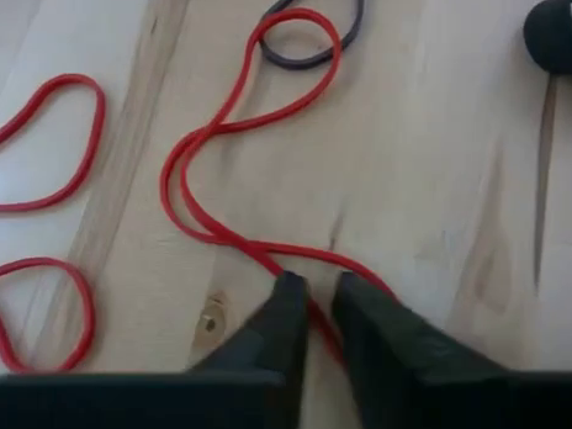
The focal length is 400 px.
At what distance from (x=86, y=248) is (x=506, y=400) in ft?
0.338

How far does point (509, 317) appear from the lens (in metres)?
0.093

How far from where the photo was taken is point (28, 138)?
11.6 centimetres

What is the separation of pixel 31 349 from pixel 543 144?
5.62 inches

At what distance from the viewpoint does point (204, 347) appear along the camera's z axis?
3.93 inches

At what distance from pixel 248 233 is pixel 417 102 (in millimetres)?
58

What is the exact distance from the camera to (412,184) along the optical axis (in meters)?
0.103

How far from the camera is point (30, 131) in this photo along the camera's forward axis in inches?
4.59

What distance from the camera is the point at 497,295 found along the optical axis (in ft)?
0.310

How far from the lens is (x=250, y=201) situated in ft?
0.350

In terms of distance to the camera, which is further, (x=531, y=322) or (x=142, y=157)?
(x=142, y=157)

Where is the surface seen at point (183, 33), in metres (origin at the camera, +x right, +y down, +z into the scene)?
(-0.031, -0.054, 0.119)

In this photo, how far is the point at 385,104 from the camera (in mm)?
109

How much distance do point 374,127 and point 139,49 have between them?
7.2cm

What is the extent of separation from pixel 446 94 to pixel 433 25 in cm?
2.2

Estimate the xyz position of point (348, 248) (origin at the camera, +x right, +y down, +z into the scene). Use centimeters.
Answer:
(1.7, 0.9, 10.9)

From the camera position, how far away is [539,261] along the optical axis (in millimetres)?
96

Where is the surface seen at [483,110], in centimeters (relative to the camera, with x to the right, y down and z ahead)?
(5.2, -2.8, 10.6)

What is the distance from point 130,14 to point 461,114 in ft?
0.333

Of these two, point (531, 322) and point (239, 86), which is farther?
point (239, 86)

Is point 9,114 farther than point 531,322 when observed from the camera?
Yes
